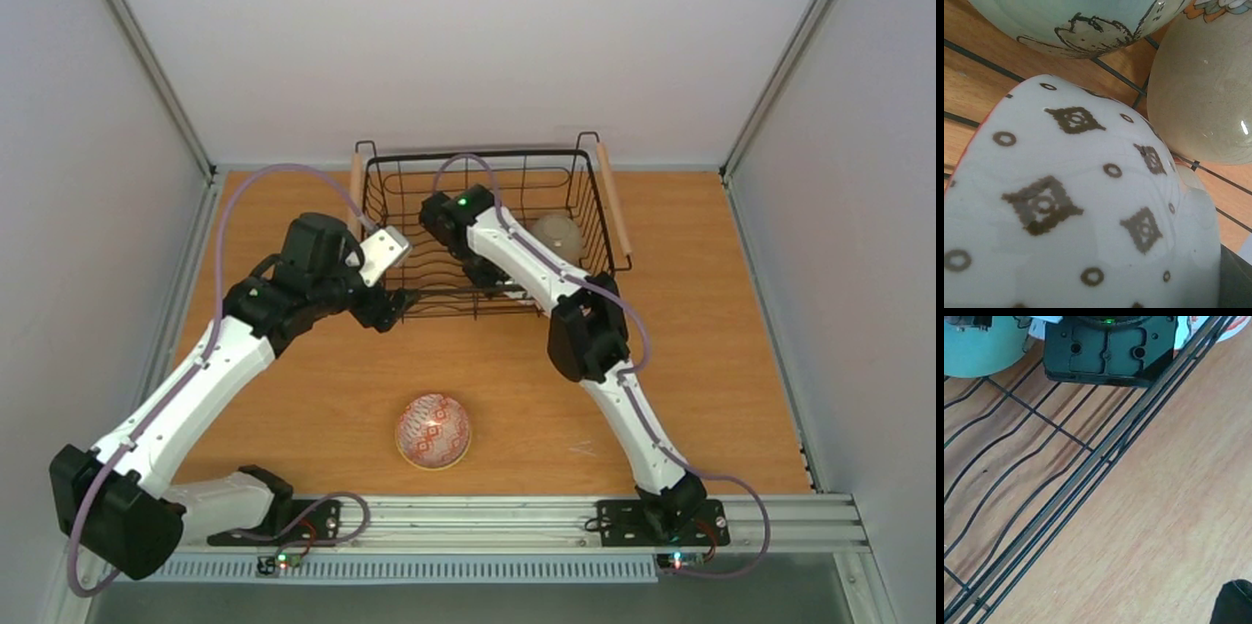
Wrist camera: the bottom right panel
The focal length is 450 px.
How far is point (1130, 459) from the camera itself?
14.36 inches

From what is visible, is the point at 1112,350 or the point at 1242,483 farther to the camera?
the point at 1242,483

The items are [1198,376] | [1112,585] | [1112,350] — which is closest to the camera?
[1112,350]

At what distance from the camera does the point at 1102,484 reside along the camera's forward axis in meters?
0.35

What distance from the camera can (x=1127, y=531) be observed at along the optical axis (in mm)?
344

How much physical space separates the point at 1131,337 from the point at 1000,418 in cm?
17.3

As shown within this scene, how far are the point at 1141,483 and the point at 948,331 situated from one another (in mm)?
190

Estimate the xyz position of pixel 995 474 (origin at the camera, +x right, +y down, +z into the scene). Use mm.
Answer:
(-82, 4, 350)

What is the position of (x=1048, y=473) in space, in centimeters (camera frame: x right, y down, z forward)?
(-3.9, 0.3, 35.4)

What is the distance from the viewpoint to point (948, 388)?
37.2 cm

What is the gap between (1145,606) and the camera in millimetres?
326

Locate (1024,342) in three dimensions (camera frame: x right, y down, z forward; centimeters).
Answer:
(-6.0, -10.5, 36.0)

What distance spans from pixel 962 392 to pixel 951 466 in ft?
0.23

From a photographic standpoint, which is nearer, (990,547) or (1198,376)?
(990,547)

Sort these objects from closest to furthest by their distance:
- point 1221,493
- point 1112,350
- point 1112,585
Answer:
point 1112,350 → point 1112,585 → point 1221,493

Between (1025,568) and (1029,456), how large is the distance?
0.09m

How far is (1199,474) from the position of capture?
0.37 metres

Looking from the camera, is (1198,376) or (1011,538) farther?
(1198,376)

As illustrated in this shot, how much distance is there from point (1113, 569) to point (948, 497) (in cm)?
13.7

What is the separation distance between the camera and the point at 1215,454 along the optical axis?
0.37 meters

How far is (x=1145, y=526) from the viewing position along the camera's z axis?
34.7cm

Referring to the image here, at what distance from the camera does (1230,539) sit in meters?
0.35

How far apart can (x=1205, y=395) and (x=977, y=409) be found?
0.631 ft
